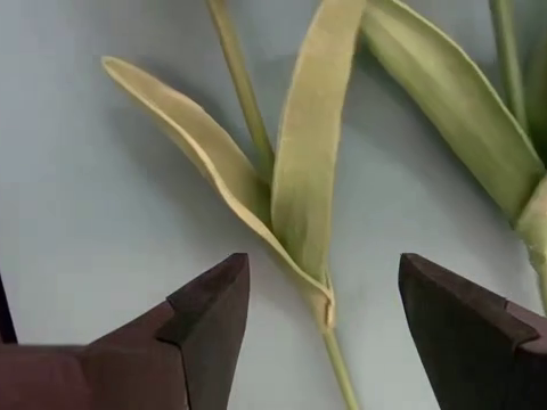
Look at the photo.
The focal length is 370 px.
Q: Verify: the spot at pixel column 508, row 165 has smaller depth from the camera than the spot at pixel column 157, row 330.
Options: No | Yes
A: No
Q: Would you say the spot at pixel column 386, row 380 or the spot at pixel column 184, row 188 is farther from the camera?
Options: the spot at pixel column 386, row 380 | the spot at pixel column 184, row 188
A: the spot at pixel column 386, row 380
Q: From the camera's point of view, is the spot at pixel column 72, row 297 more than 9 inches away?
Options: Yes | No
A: No
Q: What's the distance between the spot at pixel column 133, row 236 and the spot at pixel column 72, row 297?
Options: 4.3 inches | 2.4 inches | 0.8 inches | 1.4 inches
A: 1.4 inches
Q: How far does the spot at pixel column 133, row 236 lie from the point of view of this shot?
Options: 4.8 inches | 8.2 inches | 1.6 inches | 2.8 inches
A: 4.8 inches
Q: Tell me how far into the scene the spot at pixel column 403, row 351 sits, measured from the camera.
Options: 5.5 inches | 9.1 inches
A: 5.5 inches
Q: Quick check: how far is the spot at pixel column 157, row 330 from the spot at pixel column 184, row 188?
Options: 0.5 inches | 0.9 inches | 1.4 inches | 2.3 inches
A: 2.3 inches
